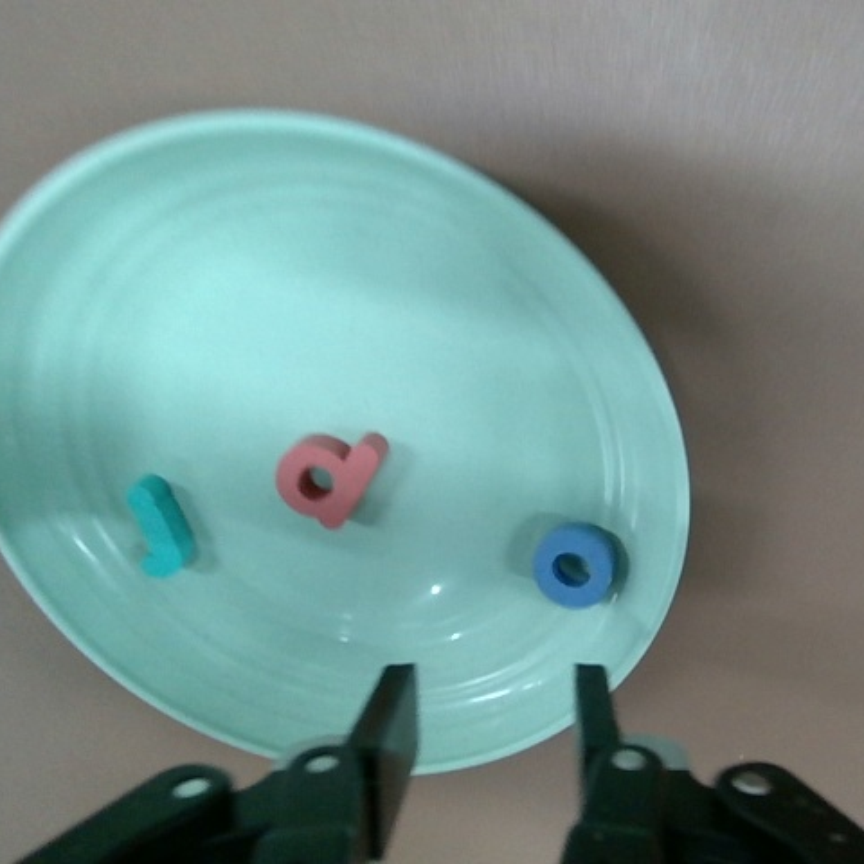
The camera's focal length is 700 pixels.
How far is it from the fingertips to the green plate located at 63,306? 151 mm
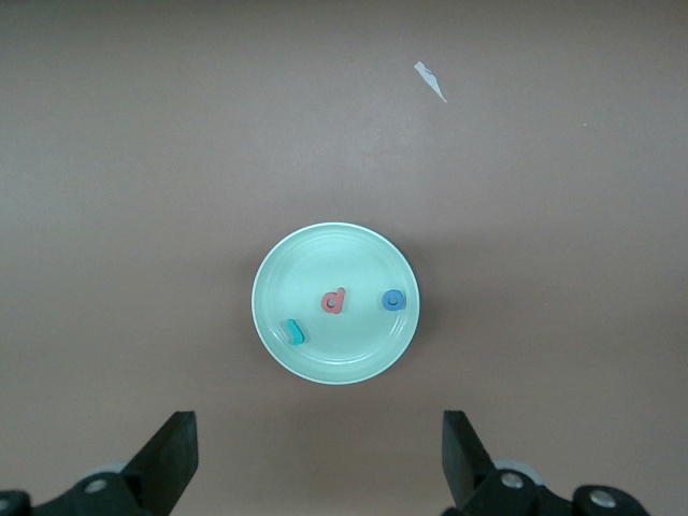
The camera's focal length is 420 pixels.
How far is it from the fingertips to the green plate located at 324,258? 343 mm
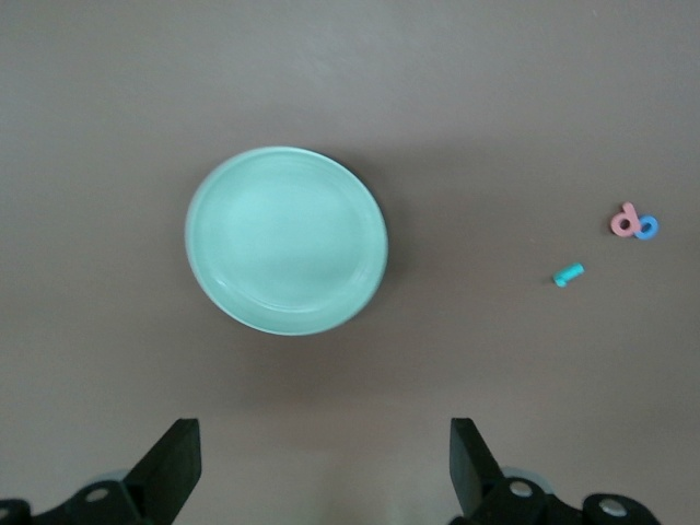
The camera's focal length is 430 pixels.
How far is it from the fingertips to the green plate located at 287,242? 296 mm
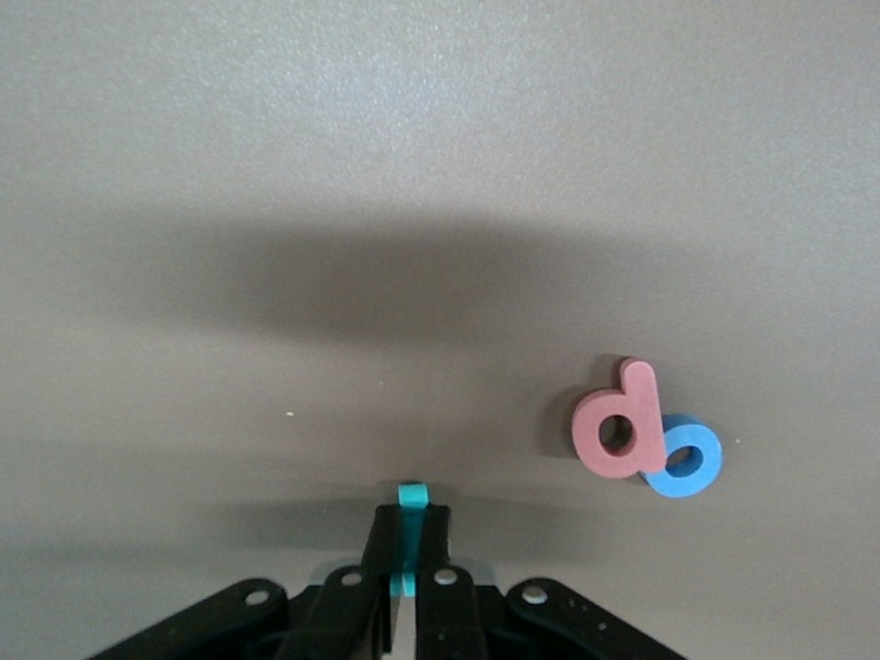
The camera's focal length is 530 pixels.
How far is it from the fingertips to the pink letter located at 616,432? 70 mm
